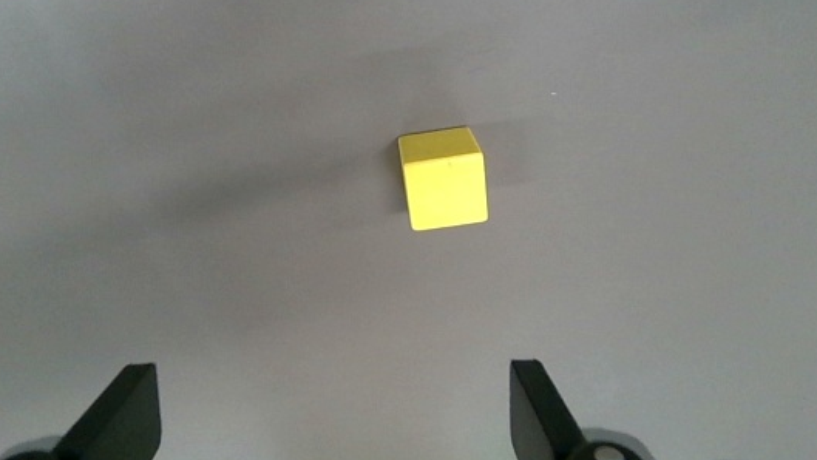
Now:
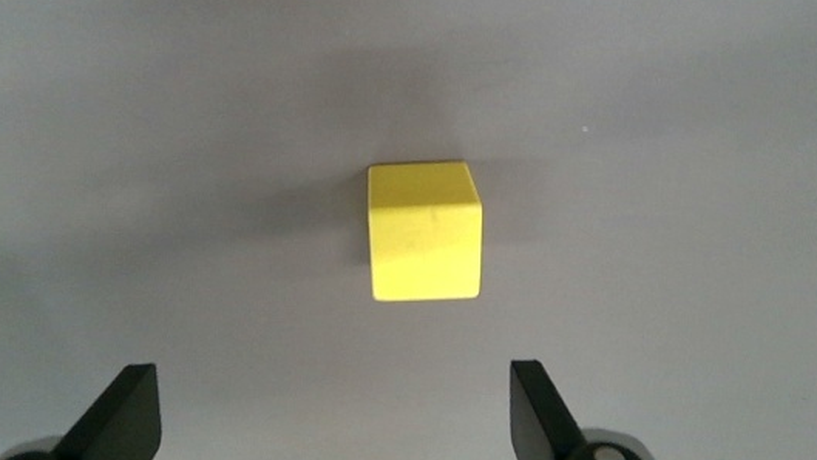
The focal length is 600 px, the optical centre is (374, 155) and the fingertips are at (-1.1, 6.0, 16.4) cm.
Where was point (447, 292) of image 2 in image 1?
[465, 219]
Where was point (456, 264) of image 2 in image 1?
[469, 197]
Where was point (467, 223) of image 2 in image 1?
[473, 166]
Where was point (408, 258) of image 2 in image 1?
[434, 196]
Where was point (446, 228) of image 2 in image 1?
[459, 171]
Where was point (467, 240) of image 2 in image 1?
[475, 178]
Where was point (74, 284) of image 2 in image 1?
[179, 244]
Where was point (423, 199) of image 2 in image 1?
[440, 154]
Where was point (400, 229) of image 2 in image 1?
[426, 175]
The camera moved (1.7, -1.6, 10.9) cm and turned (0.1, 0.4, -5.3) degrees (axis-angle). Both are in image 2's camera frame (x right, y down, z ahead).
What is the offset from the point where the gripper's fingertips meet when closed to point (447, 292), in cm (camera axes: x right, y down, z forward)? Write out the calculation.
Match in image 1: (465, 219)
Lens distortion: small
Corrected for the turn = (465, 219) rotated by (-0.1, -0.4, 5.3) degrees = (454, 228)
Shift in y = 228 - 292 = -64 px
Pixels from centre = 228 - 155 = 73 px
Depth = (focal length · move down - pixels from centre · move ahead) / shift = (600 · (-1.6) - 73 · 10.9) / (-64) = (-960 - 795.7) / (-64) = -1755.7 / (-64) = 27.4 cm
Right of the camera = (x - centre x) · depth / focal length = (447 - 374) · 27.4 / 600 = 3.3 cm
Down from the camera = (y - centre y) · depth / focal length = (292 - 155) · 27.4 / 600 = 6.3 cm
Offset = (right, down, depth) - fingertips = (3.3, 6.3, 27.4) - (-1.1, 6.0, 16.4) = (4.4, 0.3, 11.0) cm
Would the fingertips close on that exact spot? no
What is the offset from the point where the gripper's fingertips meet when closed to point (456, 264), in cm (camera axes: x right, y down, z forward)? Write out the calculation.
Match in image 1: (469, 197)
Lens distortion: small
Corrected for the turn = (469, 197) rotated by (-0.1, -0.4, 5.3) degrees = (460, 206)
Shift in y = 206 - 264 = -58 px
Pixels from centre = 206 - 155 = 51 px
Depth = (focal length · move down - pixels from centre · move ahead) / shift = (600 · (-1.6) - 51 · 10.9) / (-58) = (-960 - 555.9) / (-58) = -1515.9 / (-58) = 26.1 cm
Right of the camera = (x - centre x) · depth / focal length = (456 - 374) · 26.1 / 600 = 3.6 cm
Down from the camera = (y - centre y) · depth / focal length = (264 - 155) · 26.1 / 600 = 4.7 cm
Offset = (right, down, depth) - fingertips = (3.6, 4.7, 26.1) - (-1.1, 6.0, 16.4) = (4.7, -1.3, 9.7) cm
Would the fingertips close on that exact spot? no
